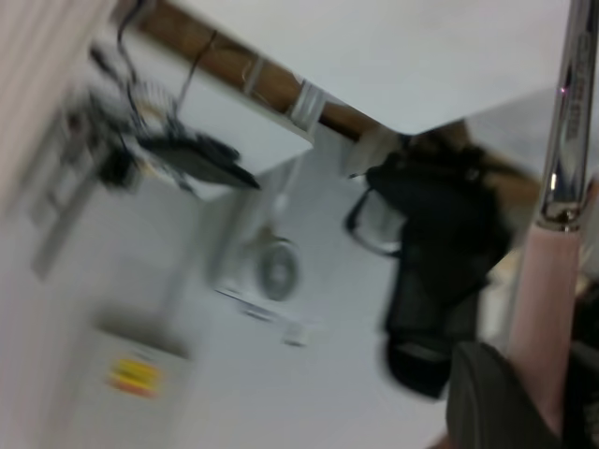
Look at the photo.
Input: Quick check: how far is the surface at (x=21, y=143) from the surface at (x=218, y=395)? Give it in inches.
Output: The real-world distance between the surface at (x=21, y=143) and the surface at (x=218, y=395) is approximately 104.8 inches.
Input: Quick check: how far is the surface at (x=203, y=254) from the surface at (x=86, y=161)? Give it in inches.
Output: The real-world distance between the surface at (x=203, y=254) and the surface at (x=86, y=161) is approximately 47.1 inches.
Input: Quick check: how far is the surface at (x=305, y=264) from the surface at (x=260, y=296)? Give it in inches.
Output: The real-world distance between the surface at (x=305, y=264) and the surface at (x=260, y=296) is approximately 19.9 inches.
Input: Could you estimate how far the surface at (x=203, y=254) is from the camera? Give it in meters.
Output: The distance between the lens and the surface at (x=203, y=254) is 3.140 meters.
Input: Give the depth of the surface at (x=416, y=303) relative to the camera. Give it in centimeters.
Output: In camera coordinates, the surface at (x=416, y=303) has a depth of 259.3 centimeters.
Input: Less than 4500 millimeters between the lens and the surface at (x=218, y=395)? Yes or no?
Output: yes
